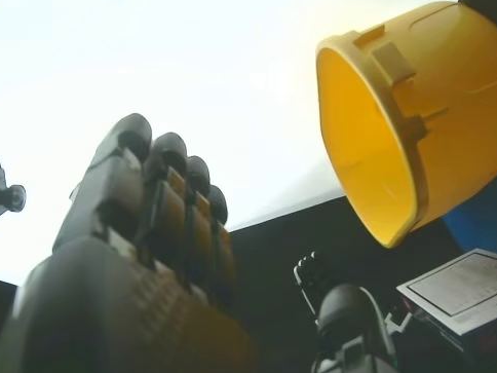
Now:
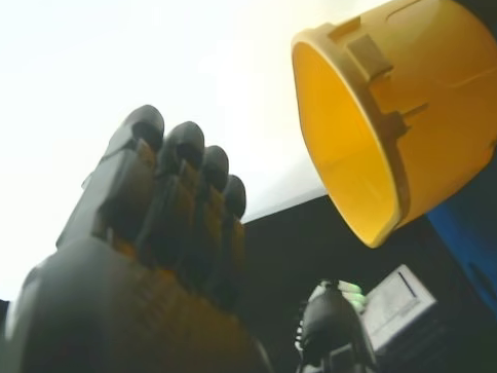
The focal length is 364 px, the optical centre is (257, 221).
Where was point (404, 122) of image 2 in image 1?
[424, 126]
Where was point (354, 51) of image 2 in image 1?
[378, 58]
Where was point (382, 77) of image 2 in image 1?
[405, 82]
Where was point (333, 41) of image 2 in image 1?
[358, 48]
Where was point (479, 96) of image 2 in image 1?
[496, 102]
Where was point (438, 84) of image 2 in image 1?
[458, 90]
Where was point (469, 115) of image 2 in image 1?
[487, 120]
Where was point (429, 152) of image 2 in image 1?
[448, 154]
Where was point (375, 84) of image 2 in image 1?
[398, 89]
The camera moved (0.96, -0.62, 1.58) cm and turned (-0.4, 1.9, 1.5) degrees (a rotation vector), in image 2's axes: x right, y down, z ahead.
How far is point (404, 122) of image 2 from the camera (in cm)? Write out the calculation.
In image 1: (424, 126)
Lens distortion: too large to triangulate
Estimated depth ≈ 22.2 cm
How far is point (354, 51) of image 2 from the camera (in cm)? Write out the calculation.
In image 1: (378, 58)
Lens distortion: too large to triangulate
Estimated depth ≈ 21.7 cm
